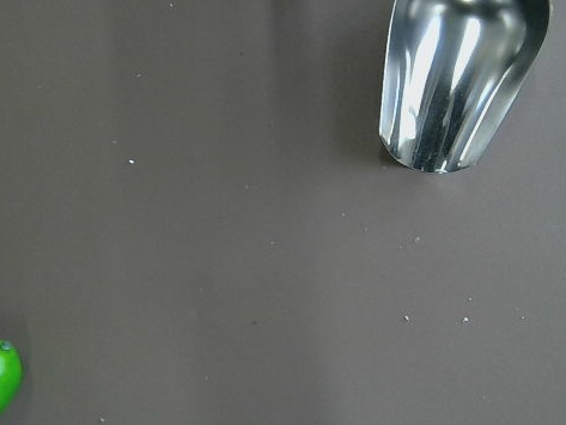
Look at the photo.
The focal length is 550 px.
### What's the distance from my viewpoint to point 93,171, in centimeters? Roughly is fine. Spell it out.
forty-one centimetres

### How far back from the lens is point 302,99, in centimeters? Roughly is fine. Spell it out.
thirty-nine centimetres

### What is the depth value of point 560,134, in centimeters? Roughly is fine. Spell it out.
thirty-seven centimetres

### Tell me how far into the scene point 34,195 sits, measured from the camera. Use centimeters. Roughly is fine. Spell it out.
forty-two centimetres

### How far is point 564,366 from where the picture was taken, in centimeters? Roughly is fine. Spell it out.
thirty-seven centimetres

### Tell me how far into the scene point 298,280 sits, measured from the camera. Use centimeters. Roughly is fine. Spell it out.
thirty-nine centimetres

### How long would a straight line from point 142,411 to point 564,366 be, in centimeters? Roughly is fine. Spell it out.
twenty-nine centimetres

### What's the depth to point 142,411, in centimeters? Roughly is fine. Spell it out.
forty centimetres

